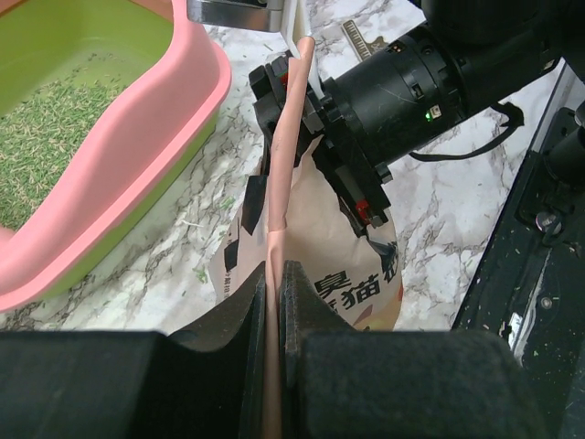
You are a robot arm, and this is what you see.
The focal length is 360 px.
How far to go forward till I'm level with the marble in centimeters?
11.4 centimeters
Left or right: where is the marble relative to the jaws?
left
